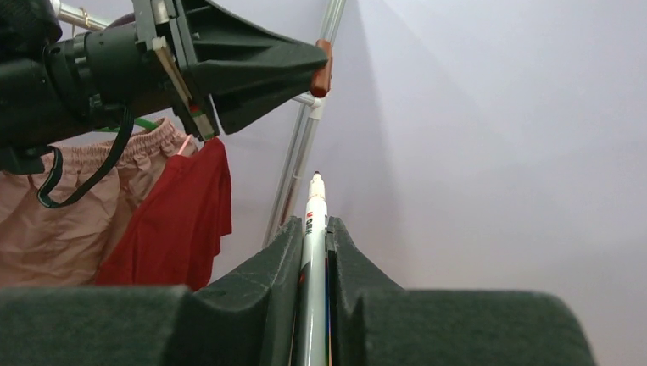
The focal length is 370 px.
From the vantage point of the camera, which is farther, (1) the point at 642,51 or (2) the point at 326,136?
(2) the point at 326,136

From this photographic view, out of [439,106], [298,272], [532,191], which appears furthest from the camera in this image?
[439,106]

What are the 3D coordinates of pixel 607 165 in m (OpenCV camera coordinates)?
(0.498, -0.031, 0.622)

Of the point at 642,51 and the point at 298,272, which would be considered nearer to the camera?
the point at 298,272

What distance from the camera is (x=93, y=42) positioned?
0.694 feet

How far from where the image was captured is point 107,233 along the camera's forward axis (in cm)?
54.2

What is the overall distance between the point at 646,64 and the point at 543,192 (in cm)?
27.0

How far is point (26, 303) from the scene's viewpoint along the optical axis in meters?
0.034

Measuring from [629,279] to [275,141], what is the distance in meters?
0.787

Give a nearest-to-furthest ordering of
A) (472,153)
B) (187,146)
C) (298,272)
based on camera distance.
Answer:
(298,272) → (187,146) → (472,153)

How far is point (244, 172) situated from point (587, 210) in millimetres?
735

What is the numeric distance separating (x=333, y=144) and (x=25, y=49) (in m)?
0.803

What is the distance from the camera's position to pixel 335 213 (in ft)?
3.148

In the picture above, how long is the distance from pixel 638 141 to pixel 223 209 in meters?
0.794

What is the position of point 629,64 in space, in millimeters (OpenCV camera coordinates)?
(535, -207, 616)

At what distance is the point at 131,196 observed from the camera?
0.568m

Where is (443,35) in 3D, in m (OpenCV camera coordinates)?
(0.277, -0.343, 0.830)

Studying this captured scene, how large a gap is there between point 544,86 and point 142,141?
2.389 feet

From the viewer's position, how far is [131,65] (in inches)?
8.40

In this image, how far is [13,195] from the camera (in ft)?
1.461

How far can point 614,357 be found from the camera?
1.930 feet

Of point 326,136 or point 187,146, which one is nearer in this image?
point 187,146

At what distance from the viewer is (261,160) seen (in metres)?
0.955
